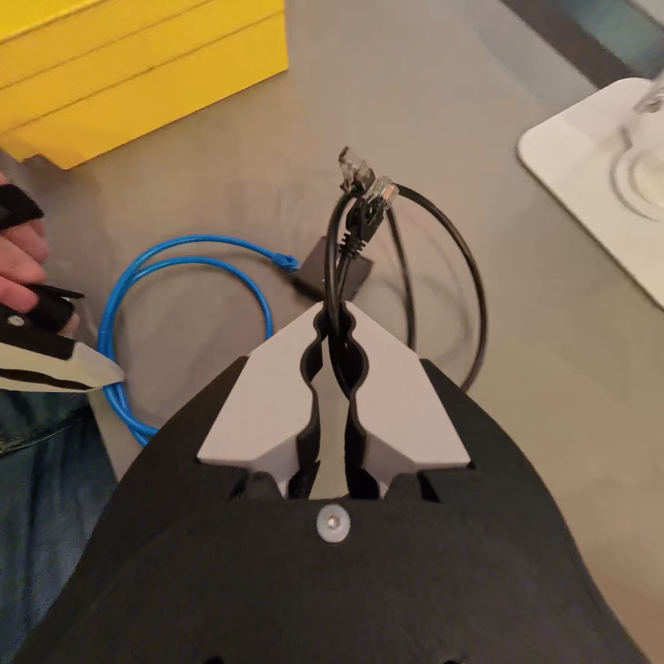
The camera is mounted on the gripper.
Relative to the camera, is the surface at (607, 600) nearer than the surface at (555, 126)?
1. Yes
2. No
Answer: 1
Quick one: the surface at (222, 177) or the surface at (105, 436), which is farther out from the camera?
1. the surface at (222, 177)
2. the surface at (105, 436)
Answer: 1
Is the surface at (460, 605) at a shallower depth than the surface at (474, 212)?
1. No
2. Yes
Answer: 2
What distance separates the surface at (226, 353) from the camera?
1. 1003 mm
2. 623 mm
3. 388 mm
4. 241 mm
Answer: 4
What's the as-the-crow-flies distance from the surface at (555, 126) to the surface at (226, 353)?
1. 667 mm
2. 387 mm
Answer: 2
